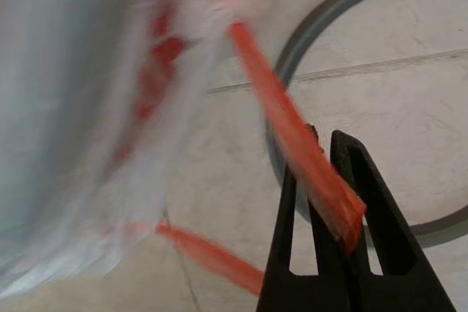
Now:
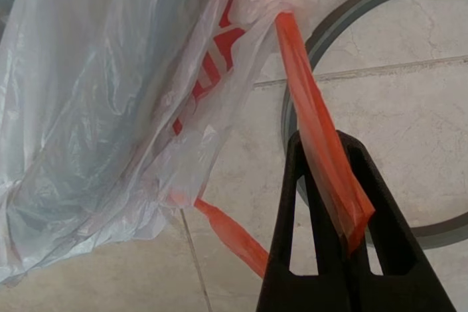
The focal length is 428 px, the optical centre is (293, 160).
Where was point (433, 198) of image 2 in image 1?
[424, 197]
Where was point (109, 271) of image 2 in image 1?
[95, 279]
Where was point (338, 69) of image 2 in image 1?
[323, 68]
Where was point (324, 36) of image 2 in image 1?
[306, 34]
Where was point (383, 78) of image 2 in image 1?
[368, 76]
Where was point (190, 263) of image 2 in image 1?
[177, 269]
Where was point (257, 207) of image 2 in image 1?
[243, 211]
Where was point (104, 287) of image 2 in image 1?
[91, 295]
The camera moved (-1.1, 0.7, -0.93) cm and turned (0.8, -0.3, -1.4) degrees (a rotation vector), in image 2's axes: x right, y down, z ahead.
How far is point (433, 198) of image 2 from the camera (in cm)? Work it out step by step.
In image 1: (424, 197)
Lens distortion: small
Corrected for the turn = (424, 197) rotated by (-0.8, 0.3, 1.4) degrees = (426, 206)
Parallax in y = 206 - 198 = 8 px, too small to triangulate
Estimated depth ~ 42.0 cm
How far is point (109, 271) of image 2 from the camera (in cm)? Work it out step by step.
In image 1: (95, 279)
Lens distortion: small
Corrected for the turn = (95, 279) rotated by (-0.8, 0.3, 1.4) degrees = (94, 280)
Parallax in x = 94 - 109 = -15 px
Pixels from centre = 94 - 293 = -199 px
Depth = (focal length * move right - pixels from centre * move ahead) / parallax = (428 * (-1.1) - (-199) * (-0.93)) / (-15) = (-470.8 - 185.07) / (-15) = -655.87 / (-15) = 43.7 cm
